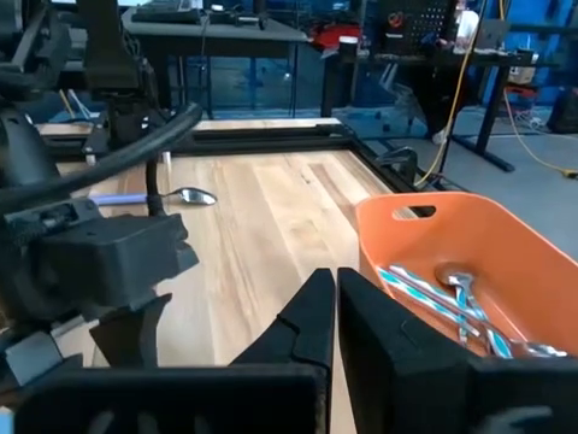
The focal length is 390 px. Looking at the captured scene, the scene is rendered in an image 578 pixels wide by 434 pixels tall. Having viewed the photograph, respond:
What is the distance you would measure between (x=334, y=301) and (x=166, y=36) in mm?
962

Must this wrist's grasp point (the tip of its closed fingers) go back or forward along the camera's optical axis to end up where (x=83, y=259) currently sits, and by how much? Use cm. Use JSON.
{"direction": "forward", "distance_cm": 7.1}

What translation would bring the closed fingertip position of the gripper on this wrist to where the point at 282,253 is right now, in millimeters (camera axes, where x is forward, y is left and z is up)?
(311, 20, -21)

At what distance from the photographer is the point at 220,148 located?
0.644 metres

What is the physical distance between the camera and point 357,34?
2276 millimetres

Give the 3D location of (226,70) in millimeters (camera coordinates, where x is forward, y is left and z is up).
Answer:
(3386, 534, 1266)

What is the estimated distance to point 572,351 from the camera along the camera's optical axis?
0.286 m

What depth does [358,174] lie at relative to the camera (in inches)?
23.88

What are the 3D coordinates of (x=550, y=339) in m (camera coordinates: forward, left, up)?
(0.305, -0.210, -0.098)

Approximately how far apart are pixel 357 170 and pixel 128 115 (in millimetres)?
357

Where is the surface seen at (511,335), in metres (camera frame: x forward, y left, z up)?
(0.327, -0.190, -0.101)

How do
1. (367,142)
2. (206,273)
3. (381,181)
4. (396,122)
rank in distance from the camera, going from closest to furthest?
(206,273), (381,181), (367,142), (396,122)

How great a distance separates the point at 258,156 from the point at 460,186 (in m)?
2.319

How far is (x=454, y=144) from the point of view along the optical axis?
335.3 cm

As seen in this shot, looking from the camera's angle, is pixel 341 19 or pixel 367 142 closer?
pixel 367 142

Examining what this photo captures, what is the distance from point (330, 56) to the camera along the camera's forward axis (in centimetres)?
230.1

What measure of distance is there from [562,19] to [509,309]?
5255 mm

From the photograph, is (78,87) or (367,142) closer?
(367,142)

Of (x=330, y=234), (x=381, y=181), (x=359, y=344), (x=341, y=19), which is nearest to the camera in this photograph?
(x=359, y=344)

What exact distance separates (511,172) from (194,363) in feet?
10.289

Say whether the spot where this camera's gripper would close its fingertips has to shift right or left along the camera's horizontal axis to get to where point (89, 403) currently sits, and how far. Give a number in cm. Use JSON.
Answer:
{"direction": "left", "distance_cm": 3.1}

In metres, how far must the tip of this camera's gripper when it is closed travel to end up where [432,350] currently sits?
0.049

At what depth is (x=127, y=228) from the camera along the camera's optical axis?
0.197 meters

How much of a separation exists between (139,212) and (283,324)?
0.443 m

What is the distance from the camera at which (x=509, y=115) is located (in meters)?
3.536

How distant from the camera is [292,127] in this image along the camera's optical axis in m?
0.761

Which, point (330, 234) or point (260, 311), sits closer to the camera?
point (260, 311)
